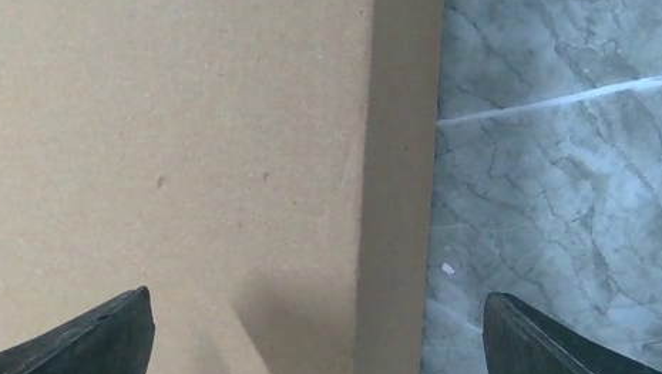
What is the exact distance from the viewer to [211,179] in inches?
6.71

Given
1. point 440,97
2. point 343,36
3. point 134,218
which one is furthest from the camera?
point 440,97

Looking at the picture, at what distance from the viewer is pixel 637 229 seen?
18.2 cm

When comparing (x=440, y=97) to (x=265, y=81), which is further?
(x=440, y=97)

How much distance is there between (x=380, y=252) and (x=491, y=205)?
0.05 metres

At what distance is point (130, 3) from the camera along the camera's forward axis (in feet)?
0.59

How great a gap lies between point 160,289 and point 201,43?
0.07 m

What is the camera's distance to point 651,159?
0.18 meters

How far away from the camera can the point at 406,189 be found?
0.597 feet

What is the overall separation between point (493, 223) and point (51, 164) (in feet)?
0.47

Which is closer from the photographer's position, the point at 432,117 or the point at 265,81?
the point at 265,81

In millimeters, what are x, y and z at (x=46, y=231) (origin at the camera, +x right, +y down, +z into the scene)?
(-91, 14, 197)

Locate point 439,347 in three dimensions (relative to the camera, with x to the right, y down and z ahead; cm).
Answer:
(3.7, 5.5, 20.8)

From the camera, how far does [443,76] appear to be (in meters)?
0.21

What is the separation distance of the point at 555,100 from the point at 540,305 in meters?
0.07

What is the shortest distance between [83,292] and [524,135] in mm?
147

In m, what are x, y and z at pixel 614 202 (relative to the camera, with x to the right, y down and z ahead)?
(0.086, 0.005, 0.185)

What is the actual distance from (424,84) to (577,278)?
76 millimetres

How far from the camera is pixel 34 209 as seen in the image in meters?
0.20

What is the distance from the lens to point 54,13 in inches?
7.62

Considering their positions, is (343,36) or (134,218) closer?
(343,36)

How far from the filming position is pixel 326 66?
0.16 meters

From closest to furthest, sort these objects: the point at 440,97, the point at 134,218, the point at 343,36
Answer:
the point at 343,36 < the point at 134,218 < the point at 440,97
